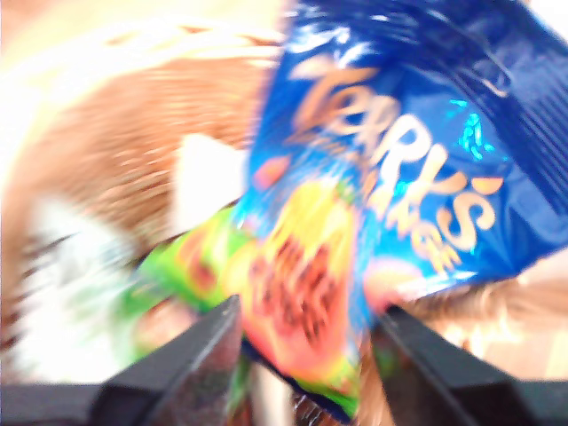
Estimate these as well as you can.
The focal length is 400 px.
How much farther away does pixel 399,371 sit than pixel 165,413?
~2.1 cm
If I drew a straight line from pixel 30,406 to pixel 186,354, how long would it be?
~2.8 cm
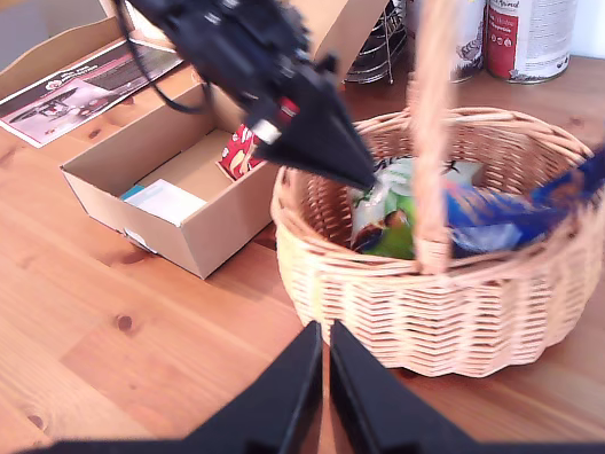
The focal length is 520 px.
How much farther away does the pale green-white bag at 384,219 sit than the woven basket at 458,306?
~9.1 cm
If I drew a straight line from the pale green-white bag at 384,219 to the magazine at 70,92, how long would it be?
~69.9 cm
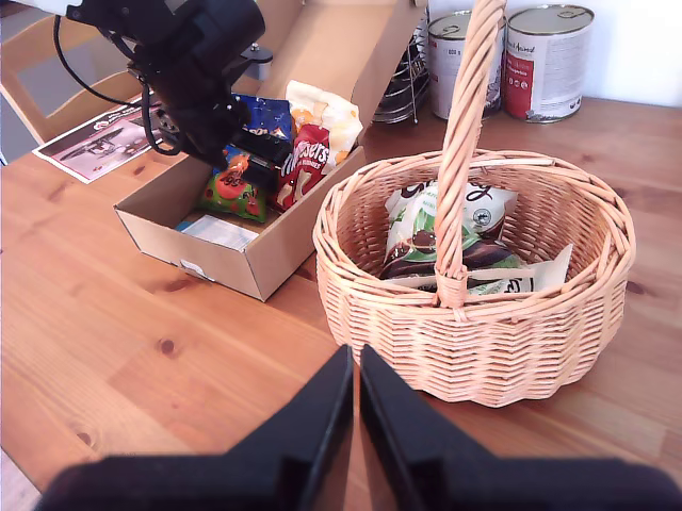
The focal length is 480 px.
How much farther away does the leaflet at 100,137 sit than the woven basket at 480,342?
~55.6 cm
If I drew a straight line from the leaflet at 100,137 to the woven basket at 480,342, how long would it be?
~80.1 cm
